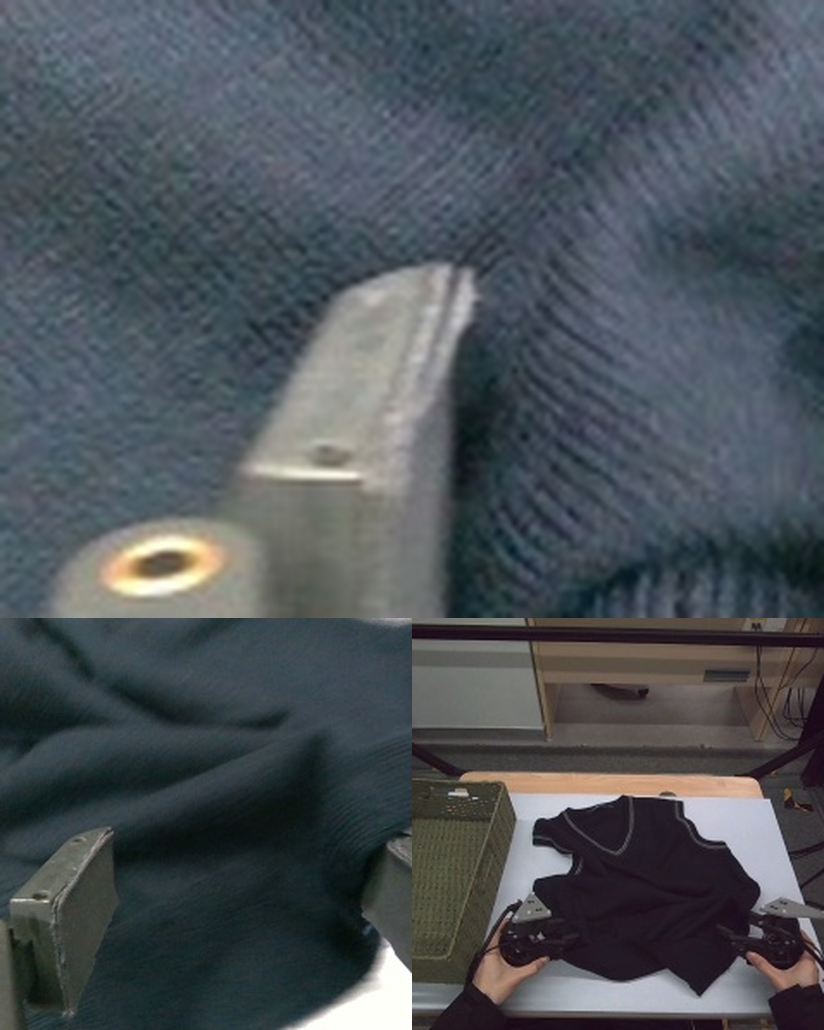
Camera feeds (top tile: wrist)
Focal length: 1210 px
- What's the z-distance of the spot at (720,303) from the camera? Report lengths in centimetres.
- I'd estimate 10.7 cm.
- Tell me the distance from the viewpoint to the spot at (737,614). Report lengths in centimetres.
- 8.7 cm or so.
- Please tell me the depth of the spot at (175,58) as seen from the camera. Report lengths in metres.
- Around 0.125 m.
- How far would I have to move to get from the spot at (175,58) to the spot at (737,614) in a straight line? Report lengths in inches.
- ~3.0 in
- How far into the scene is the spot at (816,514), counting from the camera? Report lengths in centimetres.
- That's 9.2 cm.
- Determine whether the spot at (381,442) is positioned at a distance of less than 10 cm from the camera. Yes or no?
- yes
